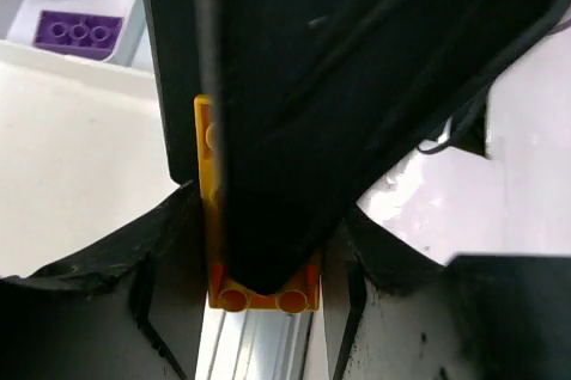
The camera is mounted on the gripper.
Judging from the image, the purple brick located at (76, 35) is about 6.1 cm long.
